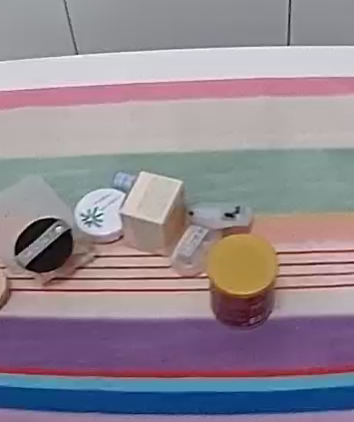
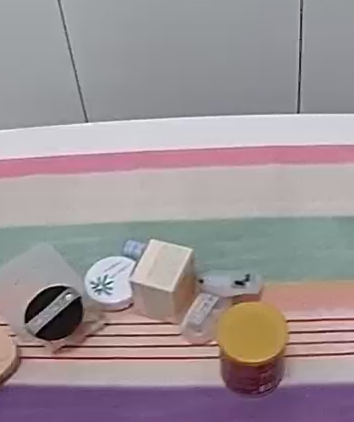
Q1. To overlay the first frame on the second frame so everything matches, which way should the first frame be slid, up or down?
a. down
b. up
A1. a.

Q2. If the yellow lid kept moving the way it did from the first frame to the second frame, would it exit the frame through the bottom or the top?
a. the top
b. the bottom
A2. b.

